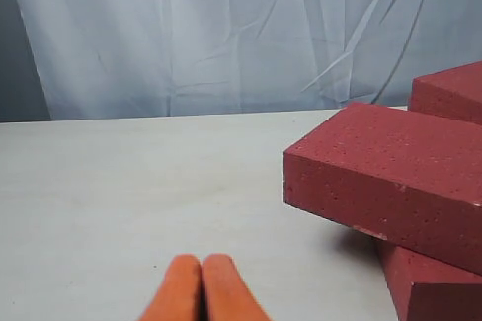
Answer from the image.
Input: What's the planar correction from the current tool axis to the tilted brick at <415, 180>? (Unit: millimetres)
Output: 137 mm right, 47 mm down.
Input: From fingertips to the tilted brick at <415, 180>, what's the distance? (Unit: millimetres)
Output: 235 mm.
